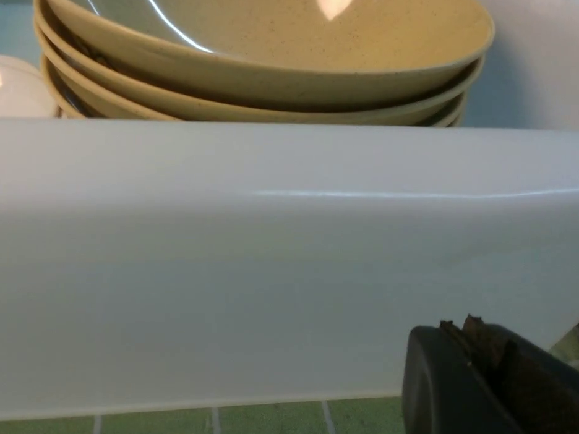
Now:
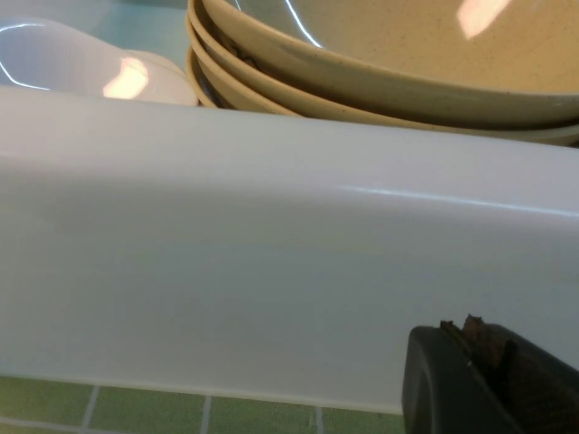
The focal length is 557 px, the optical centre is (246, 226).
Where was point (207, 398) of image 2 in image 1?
[97, 418]
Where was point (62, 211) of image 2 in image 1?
out of view
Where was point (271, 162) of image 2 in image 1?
[94, 172]
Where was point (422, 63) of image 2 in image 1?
[293, 47]
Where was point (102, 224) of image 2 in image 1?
out of view
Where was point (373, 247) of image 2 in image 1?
[217, 249]
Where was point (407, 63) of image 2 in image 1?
[278, 48]
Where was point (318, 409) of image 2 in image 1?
[215, 410]
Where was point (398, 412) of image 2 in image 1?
[292, 399]
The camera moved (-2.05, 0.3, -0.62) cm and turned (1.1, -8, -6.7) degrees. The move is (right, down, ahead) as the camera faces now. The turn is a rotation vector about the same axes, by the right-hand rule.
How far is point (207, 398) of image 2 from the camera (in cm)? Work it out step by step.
Same point in image 1: (97, 418)
Lens distortion: small
Without the rotation = (97, 418) rotated by (-1.1, 8, 6.7) degrees = (156, 410)
Shift in x = 156 - 207 = -51 px
Pixels from centre = 156 - 246 = -90 px
Depth = (focal length × move right - pixels from centre × move ahead) / shift = (557 × (-2.05) - (-90) × (-0.62)) / (-51) = (-1141.85 - 55.8) / (-51) = -1197.65 / (-51) = 23.5 cm
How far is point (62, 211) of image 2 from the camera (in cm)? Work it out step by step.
Same point in image 1: out of view, so can't triangulate
Estimated depth ≈ 13.9 cm
